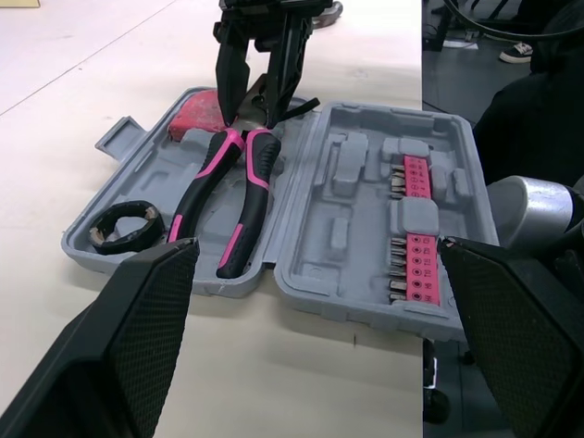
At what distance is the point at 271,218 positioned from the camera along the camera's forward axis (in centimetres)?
22.7

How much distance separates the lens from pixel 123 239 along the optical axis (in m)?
0.205

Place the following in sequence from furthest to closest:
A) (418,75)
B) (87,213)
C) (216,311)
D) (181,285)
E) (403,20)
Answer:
(403,20)
(418,75)
(87,213)
(216,311)
(181,285)

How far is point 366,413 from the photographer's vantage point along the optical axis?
0.532 feet

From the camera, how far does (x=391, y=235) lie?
0.718 feet

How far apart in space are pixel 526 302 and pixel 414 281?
12.5 centimetres

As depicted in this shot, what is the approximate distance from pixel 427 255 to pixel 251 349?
10.7 cm

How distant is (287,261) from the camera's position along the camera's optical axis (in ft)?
0.650

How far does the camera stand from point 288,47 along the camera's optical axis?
0.756ft

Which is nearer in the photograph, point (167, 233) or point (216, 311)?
point (216, 311)

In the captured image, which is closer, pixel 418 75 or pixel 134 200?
pixel 134 200

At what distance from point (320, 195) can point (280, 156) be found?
50 mm

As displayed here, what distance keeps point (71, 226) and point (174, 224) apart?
2.45 inches

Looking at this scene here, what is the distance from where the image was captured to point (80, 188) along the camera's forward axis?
0.902 feet

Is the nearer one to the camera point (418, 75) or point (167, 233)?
point (167, 233)

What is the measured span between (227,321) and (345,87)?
0.286 meters

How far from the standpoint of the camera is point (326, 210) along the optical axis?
0.237m

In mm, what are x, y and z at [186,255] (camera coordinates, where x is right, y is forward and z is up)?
(-27, 91, -9)

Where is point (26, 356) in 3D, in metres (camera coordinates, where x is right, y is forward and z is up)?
(-0.136, 0.184, -0.070)

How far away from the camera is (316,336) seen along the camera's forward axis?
0.188 meters

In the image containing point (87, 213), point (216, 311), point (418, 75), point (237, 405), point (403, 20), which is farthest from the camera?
point (403, 20)

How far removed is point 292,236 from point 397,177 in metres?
0.094

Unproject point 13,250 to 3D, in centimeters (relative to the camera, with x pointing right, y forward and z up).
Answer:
(-18.1, 23.3, -2.0)
